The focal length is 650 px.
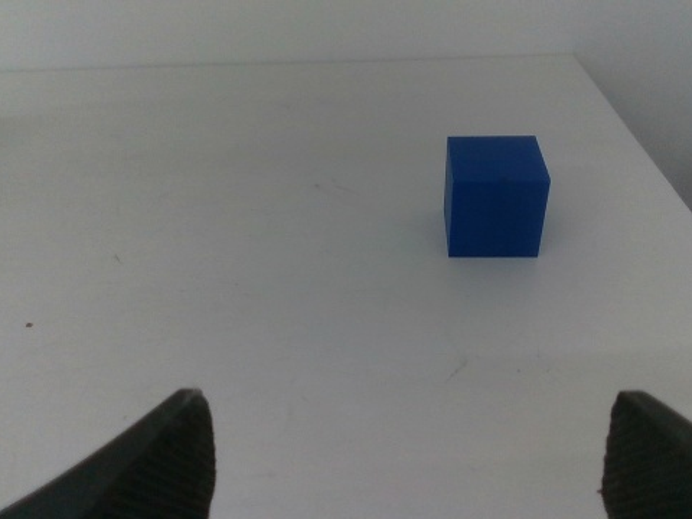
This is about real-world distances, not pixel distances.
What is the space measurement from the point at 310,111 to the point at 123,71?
193mm

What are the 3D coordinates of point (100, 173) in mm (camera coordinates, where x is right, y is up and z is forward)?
(-168, 59, 459)

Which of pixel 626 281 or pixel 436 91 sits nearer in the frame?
pixel 626 281

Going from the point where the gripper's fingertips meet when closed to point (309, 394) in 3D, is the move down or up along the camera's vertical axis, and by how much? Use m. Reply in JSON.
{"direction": "down", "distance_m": 0.030}

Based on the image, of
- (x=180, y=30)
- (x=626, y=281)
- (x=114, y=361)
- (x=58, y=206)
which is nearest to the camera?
(x=114, y=361)

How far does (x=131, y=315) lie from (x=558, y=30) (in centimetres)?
45.6

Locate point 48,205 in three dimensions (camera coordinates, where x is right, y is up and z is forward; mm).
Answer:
(-190, 35, 428)

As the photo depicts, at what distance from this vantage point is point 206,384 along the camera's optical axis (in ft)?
0.998

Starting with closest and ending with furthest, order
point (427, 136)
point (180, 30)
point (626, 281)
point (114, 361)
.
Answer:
point (114, 361)
point (626, 281)
point (427, 136)
point (180, 30)

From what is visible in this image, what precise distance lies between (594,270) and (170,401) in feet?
0.974

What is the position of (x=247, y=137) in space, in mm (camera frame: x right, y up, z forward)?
(-74, 92, 495)

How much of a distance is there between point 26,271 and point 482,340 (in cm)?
25.4

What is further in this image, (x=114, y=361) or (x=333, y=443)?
(x=114, y=361)

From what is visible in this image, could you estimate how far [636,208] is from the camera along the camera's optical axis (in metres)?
0.401

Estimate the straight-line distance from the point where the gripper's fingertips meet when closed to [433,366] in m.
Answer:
0.190

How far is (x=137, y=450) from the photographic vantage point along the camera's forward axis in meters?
0.091

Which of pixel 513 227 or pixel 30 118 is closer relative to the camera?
pixel 513 227

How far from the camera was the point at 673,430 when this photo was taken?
3.78 inches

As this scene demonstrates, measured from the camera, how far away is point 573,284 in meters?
0.346

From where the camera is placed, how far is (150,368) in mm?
314

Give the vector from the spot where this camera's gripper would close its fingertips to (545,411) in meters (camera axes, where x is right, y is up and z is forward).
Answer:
(0.074, -0.035, 0.163)

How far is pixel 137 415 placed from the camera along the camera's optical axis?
0.292 m

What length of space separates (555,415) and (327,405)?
0.099 metres

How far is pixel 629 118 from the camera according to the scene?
63.8 centimetres

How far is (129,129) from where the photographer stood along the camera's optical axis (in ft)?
1.676

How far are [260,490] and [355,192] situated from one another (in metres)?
0.221

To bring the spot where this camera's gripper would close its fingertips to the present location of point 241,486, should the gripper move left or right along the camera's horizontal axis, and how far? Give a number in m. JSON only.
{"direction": "left", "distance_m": 0.053}
